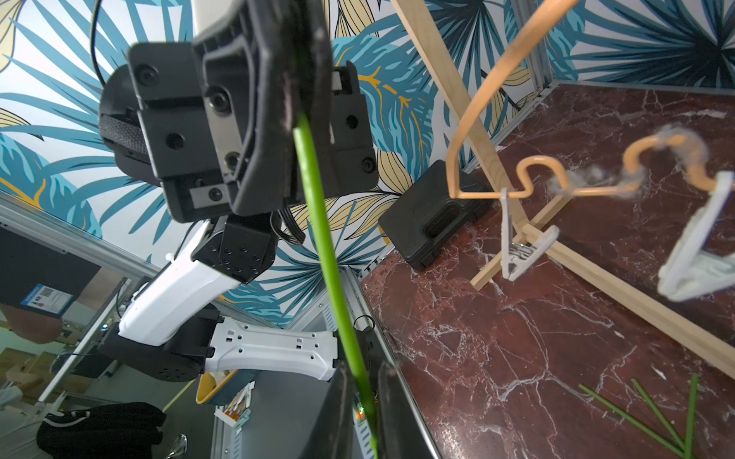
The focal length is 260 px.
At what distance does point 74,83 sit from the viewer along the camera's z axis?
0.411 metres

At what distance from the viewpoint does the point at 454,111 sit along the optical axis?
0.331 metres

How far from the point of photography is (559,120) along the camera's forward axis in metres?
0.609

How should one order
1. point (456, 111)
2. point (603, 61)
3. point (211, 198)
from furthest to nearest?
point (603, 61), point (456, 111), point (211, 198)

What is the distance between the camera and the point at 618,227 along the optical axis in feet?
1.421

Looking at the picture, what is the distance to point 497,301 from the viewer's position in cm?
48.7

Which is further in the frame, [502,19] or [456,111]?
[502,19]

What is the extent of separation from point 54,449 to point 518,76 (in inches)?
116.04

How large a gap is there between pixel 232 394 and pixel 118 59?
2.551ft

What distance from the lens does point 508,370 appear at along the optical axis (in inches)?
16.71

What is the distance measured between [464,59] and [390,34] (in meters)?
0.207

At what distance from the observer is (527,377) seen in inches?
15.93

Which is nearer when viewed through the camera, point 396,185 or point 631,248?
point 631,248

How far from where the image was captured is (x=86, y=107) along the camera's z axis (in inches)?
16.89

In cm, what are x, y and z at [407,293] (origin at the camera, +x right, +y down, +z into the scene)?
(9.3, 14.0, 61.8)

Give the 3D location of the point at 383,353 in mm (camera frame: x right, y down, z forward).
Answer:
(34, 249, 567)

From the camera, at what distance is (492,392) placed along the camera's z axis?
16.56 inches

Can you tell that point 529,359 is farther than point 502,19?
No

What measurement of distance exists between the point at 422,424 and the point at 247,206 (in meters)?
0.500

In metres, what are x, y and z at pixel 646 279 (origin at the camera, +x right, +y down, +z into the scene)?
(0.397, 0.066, 0.381)

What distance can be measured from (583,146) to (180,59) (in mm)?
683

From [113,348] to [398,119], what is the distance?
631 mm

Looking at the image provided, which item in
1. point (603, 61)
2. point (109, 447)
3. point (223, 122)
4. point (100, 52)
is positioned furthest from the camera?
point (109, 447)
